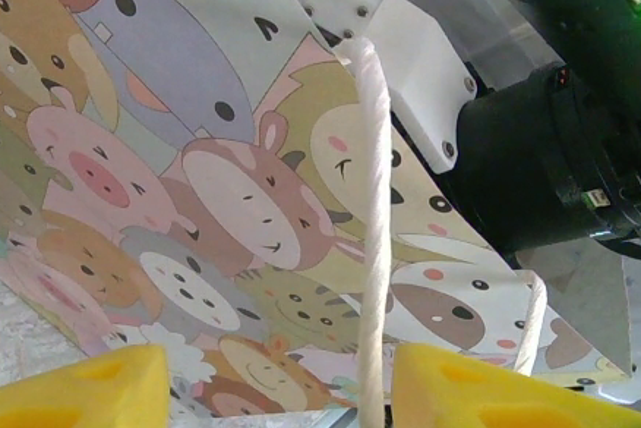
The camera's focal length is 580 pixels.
<question>How much farther forward along the gripper's axis is the cartoon-animal paper bag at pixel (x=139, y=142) than the fingertips?
a) 9.6 cm b) 15.4 cm</question>
<answer>a</answer>
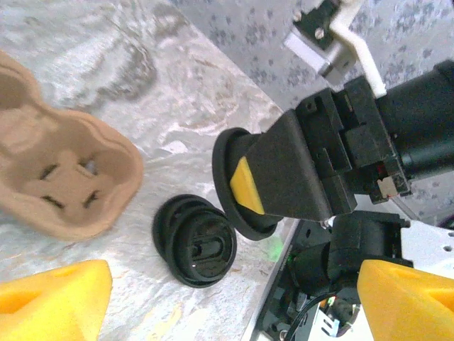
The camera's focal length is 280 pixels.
<question>How much farther forward along the gripper's axis is the brown moulded carrier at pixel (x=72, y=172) than the fingertips?
a) 10.5 cm b) 17.5 cm</question>
<answer>b</answer>
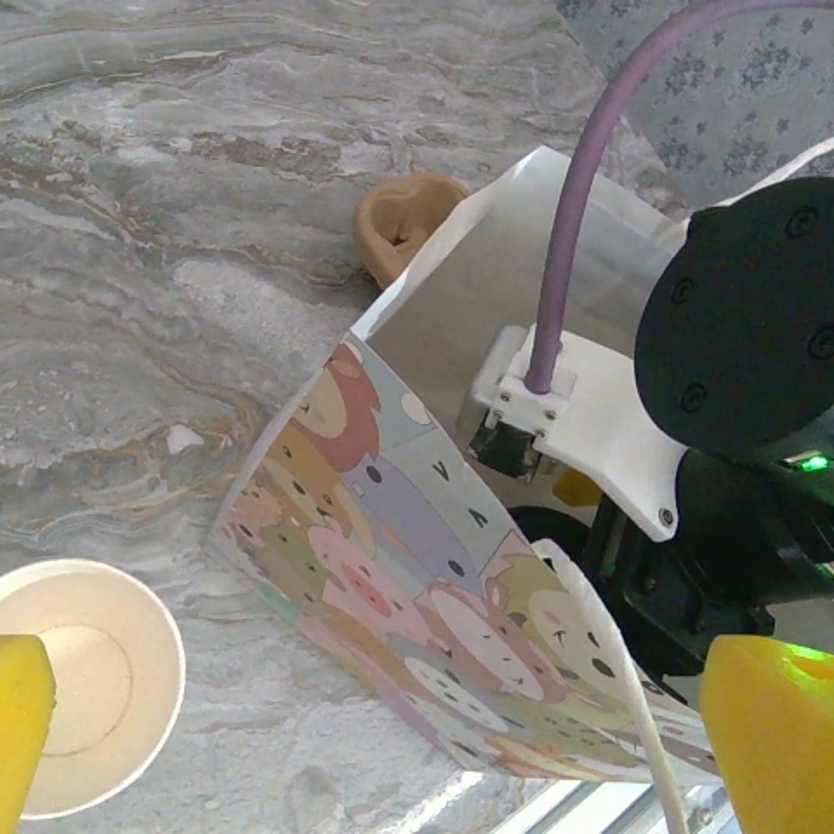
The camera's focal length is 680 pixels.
<question>How much farther forward along the gripper's axis is the cartoon-printed paper bag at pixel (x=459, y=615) than the fingertips?
a) 11.8 cm b) 7.0 cm c) 33.4 cm d) 19.8 cm</question>
<answer>a</answer>
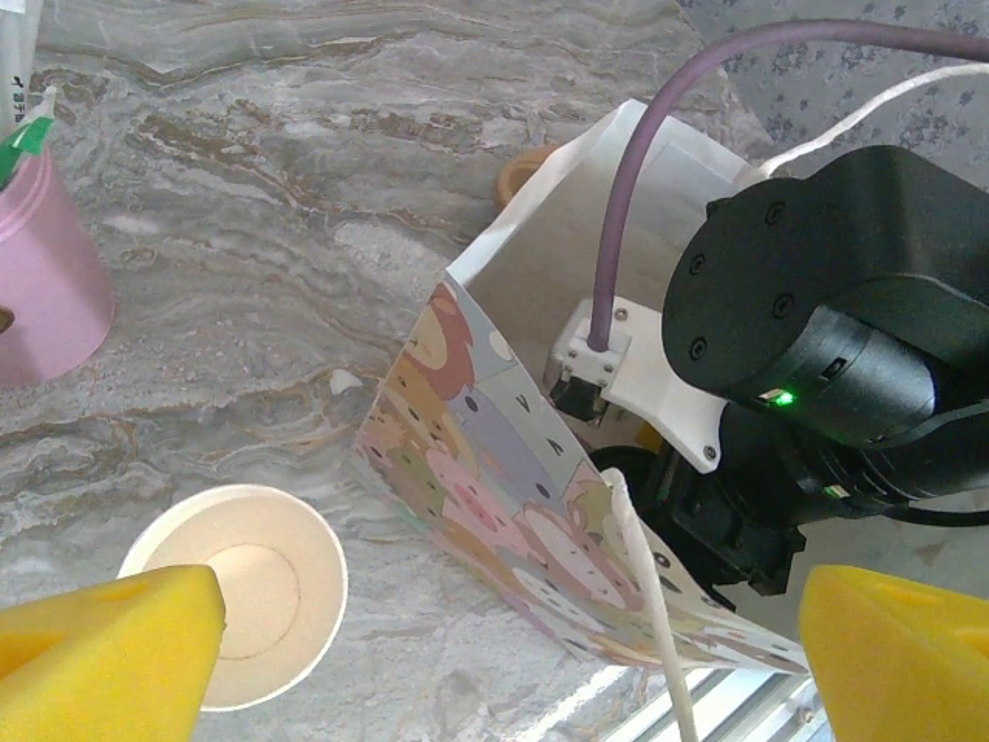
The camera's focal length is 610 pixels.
<question>How much farther forward along the gripper's axis is the paper cup at pixel (x=272, y=552) than the fingertips?
a) 13.0 cm b) 20.0 cm c) 30.6 cm d) 46.9 cm</question>
<answer>b</answer>
